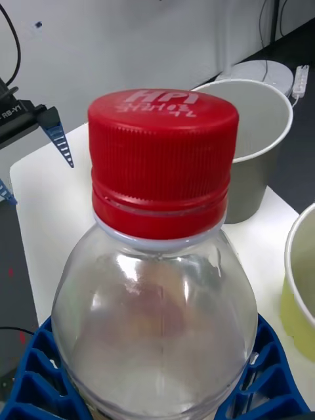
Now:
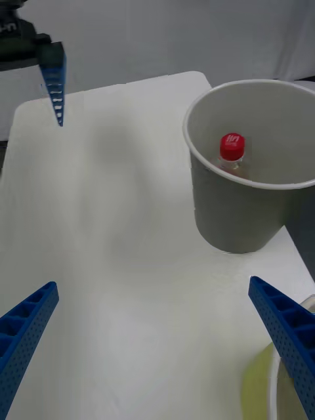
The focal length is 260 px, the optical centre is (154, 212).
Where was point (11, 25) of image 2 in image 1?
[17, 107]
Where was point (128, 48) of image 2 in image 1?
[82, 86]
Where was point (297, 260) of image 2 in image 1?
[289, 210]
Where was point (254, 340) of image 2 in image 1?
[277, 284]
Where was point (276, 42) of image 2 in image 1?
[209, 39]
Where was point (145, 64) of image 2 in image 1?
[102, 95]
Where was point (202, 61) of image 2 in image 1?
[150, 75]
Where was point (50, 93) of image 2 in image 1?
[57, 146]
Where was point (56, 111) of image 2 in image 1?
[65, 157]
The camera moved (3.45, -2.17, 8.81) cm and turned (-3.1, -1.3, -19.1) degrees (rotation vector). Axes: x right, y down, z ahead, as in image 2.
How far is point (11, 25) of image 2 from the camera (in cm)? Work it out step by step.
In image 1: (17, 107)
Lens distortion: small
Without the rotation = (17, 107) rotated by (3.1, 1.3, 19.1) degrees = (65, 52)
Disparity in x = 65 - 11 = 54 px
Pixels from centre = 65 - 154 = -89 px
Depth = (focal length * move right - pixels from centre * move ahead) / disparity = (260 * 3.45 - (-89) * 8.81) / 54 = (897 - (-784.09)) / 54 = 1681.09 / 54 = 31.1 cm
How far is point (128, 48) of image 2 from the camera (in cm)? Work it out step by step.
In image 1: (82, 86)
Lens distortion: small
Without the rotation = (82, 86) rotated by (3.1, 1.3, 19.1) degrees = (135, 53)
Disparity in x = 135 - 128 = 7 px, too small to triangulate
Estimated depth: about 153.9 cm
